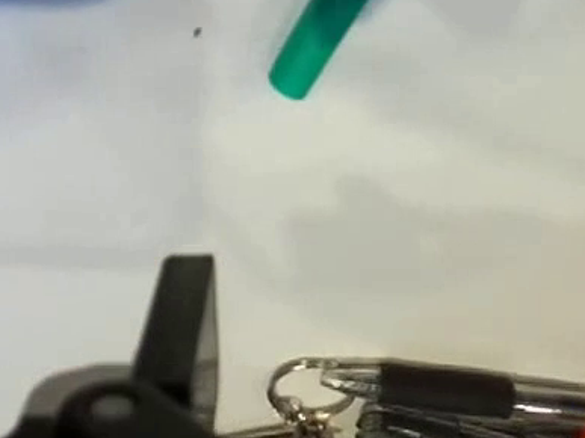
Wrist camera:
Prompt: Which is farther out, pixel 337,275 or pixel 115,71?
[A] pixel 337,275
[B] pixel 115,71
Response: A

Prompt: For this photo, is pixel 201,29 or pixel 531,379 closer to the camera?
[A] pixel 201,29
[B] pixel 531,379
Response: A

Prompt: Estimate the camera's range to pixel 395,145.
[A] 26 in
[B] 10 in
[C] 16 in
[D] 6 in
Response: B

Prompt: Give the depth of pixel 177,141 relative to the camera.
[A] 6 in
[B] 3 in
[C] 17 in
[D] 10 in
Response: D

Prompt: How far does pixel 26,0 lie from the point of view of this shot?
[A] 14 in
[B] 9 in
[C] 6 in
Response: B

